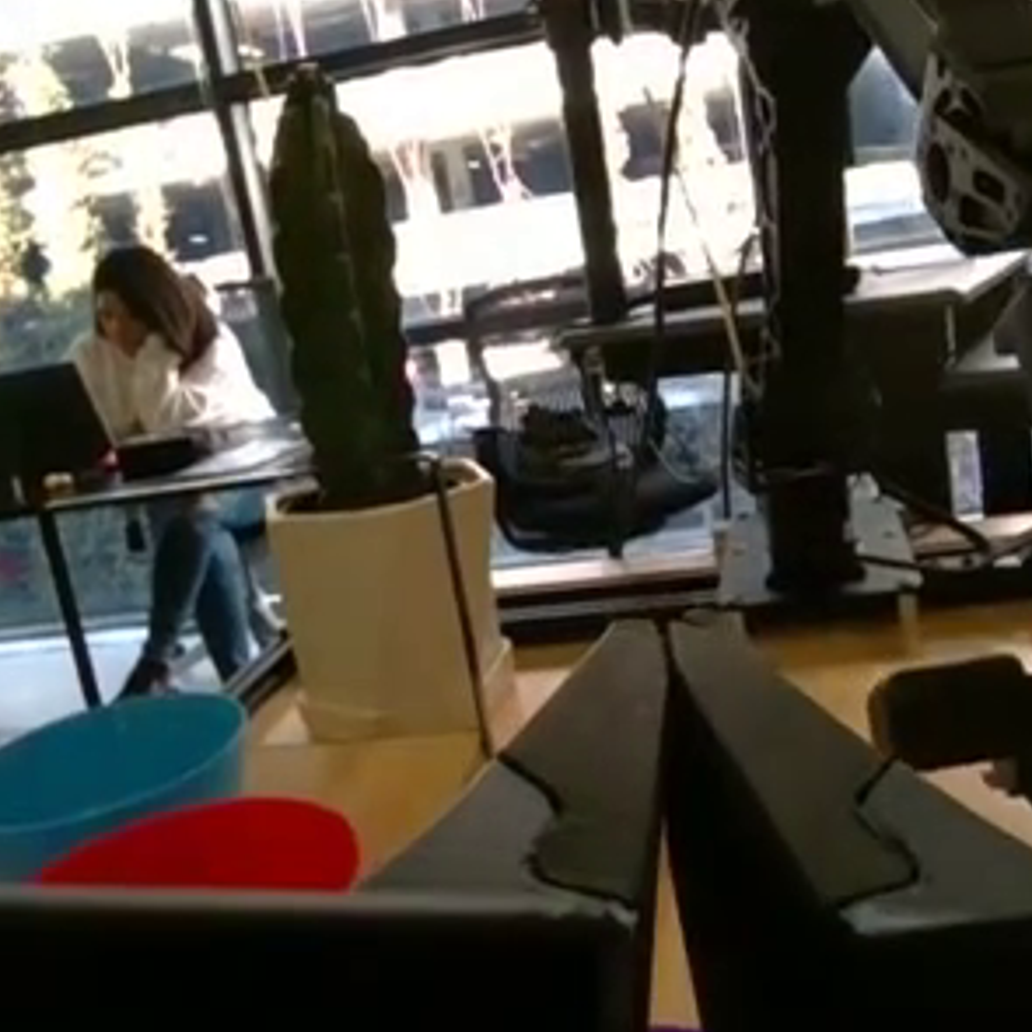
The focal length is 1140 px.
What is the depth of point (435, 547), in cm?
60.9
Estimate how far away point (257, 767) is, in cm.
62.3
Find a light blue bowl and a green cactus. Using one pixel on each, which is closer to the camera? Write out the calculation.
Light blue bowl: pixel (131, 760), depth ≈ 49.7 cm
Green cactus: pixel (341, 306), depth ≈ 61.2 cm
Depths: 49.7 < 61.2
Closer: light blue bowl
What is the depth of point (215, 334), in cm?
265.9
